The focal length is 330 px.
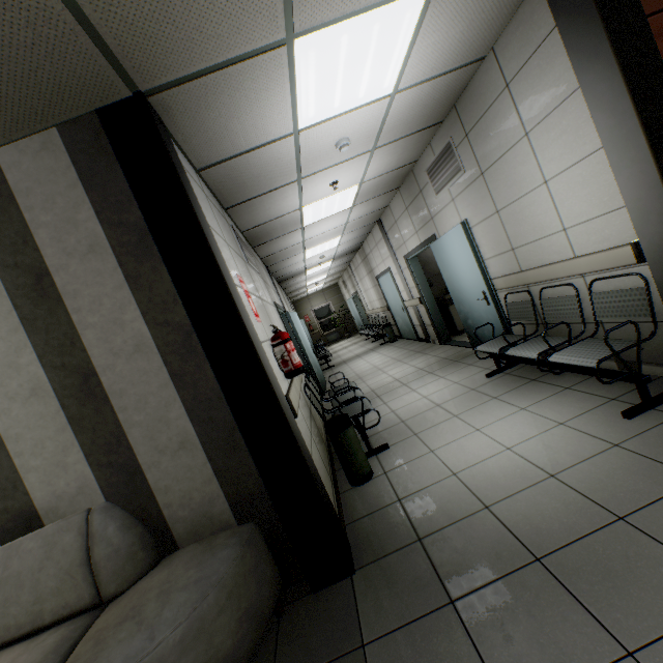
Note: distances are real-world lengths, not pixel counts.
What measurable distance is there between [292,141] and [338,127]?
496 mm

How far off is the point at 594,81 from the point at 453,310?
18.1ft

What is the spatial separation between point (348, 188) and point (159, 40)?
3.60 m

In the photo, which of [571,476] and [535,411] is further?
[535,411]

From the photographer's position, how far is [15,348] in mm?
2014

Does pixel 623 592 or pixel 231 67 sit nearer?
pixel 623 592

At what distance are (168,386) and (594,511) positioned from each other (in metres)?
2.60

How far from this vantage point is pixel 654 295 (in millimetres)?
2641

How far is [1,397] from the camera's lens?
201 cm

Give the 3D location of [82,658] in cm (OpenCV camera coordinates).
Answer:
(-112, 147, 150)

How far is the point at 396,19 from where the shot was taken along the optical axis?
7.48 feet

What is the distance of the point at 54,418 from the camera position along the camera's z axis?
204cm

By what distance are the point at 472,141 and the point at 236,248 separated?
9.86 ft

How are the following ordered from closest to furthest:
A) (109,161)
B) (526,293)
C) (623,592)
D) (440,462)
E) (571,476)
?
(623,592) → (109,161) → (571,476) → (440,462) → (526,293)

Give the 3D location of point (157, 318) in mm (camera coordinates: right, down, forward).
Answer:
(-1082, -81, 2066)

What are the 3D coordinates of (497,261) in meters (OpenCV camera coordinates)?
(2.19, -0.92, 4.37)

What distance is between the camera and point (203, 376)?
209 centimetres

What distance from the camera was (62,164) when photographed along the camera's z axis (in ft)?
6.60

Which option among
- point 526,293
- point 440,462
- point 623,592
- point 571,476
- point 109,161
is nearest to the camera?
point 623,592

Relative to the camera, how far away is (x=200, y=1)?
1.65m

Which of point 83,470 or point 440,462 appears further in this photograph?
point 440,462

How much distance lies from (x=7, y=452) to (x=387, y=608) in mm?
2423

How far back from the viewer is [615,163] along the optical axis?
248cm
